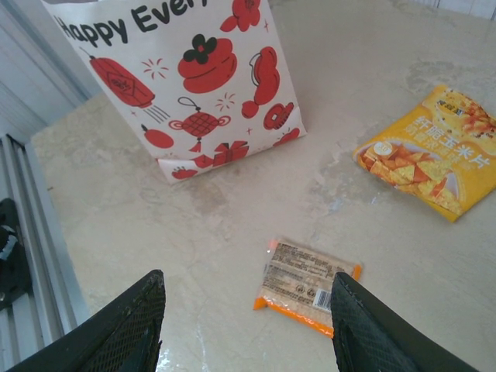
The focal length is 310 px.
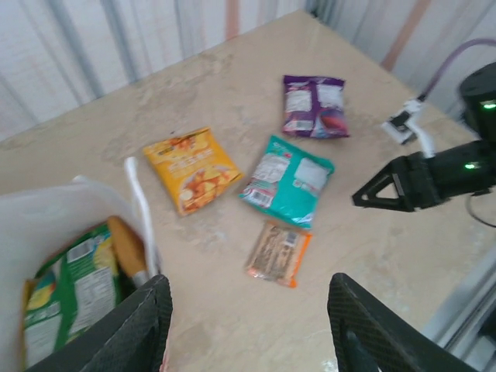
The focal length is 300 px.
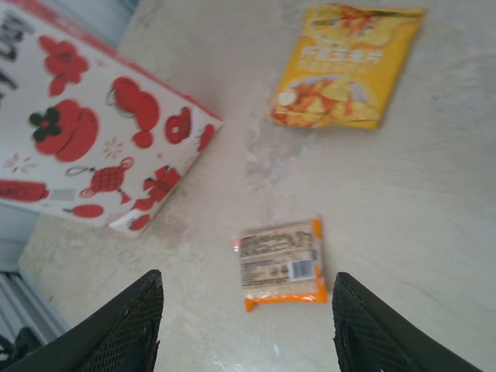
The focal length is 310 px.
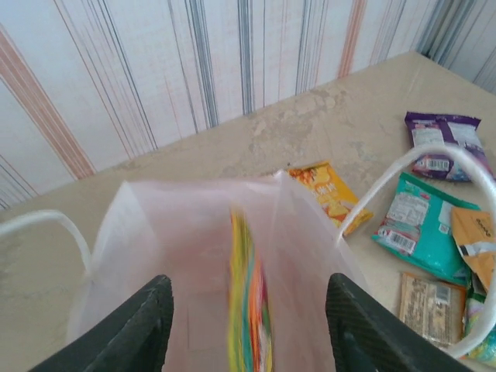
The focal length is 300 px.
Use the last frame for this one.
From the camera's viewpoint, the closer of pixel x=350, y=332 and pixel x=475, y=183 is pixel x=350, y=332.
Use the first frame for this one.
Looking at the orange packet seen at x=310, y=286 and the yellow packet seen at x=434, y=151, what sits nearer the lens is the orange packet.
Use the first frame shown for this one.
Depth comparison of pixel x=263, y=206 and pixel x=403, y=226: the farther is pixel x=263, y=206.
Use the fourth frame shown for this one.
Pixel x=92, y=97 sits 474 mm from the camera.
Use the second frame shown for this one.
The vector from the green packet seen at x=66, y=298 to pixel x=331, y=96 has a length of 575 mm.
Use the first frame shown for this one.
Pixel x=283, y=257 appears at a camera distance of 320 mm.
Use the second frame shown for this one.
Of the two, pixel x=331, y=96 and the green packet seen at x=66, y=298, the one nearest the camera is the green packet seen at x=66, y=298.
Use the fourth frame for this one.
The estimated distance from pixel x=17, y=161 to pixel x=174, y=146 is 261 mm.
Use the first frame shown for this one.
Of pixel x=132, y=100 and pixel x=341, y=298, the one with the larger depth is pixel x=132, y=100.
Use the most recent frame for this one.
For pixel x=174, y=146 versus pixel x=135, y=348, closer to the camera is pixel x=135, y=348.
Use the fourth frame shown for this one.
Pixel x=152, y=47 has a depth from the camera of 468 mm.
